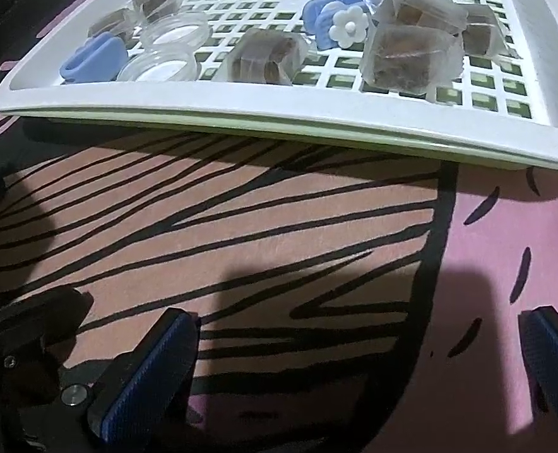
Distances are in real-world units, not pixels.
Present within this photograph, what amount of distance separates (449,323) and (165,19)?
222 mm

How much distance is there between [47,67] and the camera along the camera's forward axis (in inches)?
8.07

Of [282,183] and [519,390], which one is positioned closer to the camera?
[519,390]

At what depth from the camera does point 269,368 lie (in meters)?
0.111

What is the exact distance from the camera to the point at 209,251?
0.137 meters

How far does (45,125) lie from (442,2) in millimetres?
234

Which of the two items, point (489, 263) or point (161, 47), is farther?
point (161, 47)

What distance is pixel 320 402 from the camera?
103mm

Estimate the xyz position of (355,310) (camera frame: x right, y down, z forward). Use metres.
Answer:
(0.023, 0.026, 0.116)

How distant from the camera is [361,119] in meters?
0.108

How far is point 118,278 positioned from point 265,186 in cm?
6.7

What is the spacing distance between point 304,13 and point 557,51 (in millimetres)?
125

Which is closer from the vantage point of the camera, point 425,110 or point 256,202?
point 425,110

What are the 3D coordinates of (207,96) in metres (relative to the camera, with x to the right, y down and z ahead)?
(-0.025, -0.043, 0.124)

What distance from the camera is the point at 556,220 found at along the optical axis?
11.6 cm

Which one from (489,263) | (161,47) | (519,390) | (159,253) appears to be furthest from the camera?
(161,47)

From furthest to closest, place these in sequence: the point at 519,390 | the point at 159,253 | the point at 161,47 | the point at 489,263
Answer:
the point at 161,47 → the point at 159,253 → the point at 489,263 → the point at 519,390

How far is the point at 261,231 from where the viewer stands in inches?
5.41

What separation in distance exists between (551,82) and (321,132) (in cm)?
11.6

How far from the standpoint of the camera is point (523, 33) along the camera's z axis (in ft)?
0.543

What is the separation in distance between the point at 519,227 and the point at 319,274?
73mm

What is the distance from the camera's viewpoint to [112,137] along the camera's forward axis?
0.604 ft

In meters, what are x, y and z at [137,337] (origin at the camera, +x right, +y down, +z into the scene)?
(-0.049, 0.038, 0.124)
